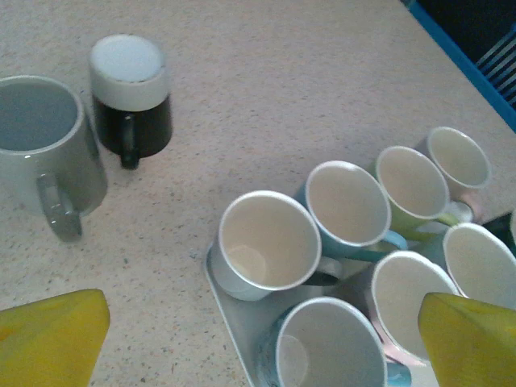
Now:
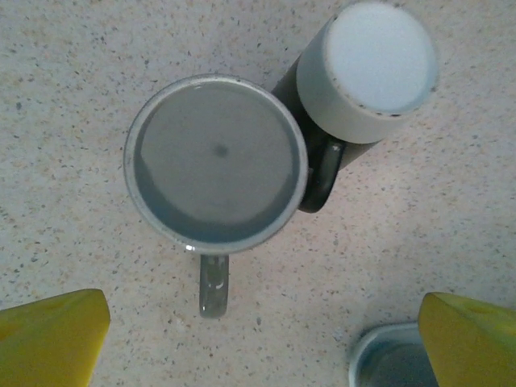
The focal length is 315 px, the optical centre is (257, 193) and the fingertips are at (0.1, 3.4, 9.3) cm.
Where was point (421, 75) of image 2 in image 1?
[154, 61]
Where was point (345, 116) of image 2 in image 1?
[115, 91]
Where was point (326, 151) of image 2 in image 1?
[122, 122]
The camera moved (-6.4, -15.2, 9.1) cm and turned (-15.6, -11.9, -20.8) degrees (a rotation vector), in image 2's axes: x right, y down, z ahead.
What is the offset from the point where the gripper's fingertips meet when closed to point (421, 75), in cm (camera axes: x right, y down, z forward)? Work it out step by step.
Same point in image 1: (154, 61)
Lens distortion: small
Corrected for the turn = (154, 61) rotated by (15.6, 11.9, 20.8) degrees = (287, -70)
Shift in y = -70 - 75 = -145 px
Pixels from centre = -70 - 193 = -263 px
Depth = (focal length × move down - pixels from centre × move ahead) / shift = (315 × (-15.2) - (-263) × 9.1) / (-145) = (-4788 - (-2393.3)) / (-145) = -2394.7 / (-145) = 16.5 cm
Right of the camera = (x - centre x) × depth / focal length = (421 - 257) × 16.5 / 315 = 8.6 cm
Down from the camera = (y - centre y) × depth / focal length = (75 - 193) × 16.5 / 315 = -6.2 cm
From the fingertips = (right, down, depth) - fingertips = (8.6, -6.2, 16.5) - (0.1, 3.4, 9.3) = (8.5, -9.6, 7.2) cm
If I closed now, would that point be between the fingertips? no
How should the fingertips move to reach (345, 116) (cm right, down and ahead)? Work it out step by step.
Same point in image 1: (115, 91)
Lens distortion: small
Corrected for the turn = (115, 91) rotated by (15.6, 11.9, 20.8) degrees = (236, -43)
Shift in y = -43 - 116 = -159 px
Pixels from centre = -43 - 193 = -236 px
Depth = (focal length × move down - pixels from centre × move ahead) / shift = (315 × (-15.2) - (-236) × 9.1) / (-159) = (-4788 - (-2147.6)) / (-159) = -2640.4 / (-159) = 16.6 cm
Right of the camera = (x - centre x) × depth / focal length = (345 - 257) × 16.6 / 315 = 4.6 cm
Down from the camera = (y - centre y) × depth / focal length = (116 - 193) × 16.6 / 315 = -4.1 cm
From the fingertips = (right, down, depth) - fingertips = (4.6, -4.1, 16.6) - (0.1, 3.4, 9.3) = (4.5, -7.5, 7.3) cm
If I closed now, would that point be between the fingertips? no
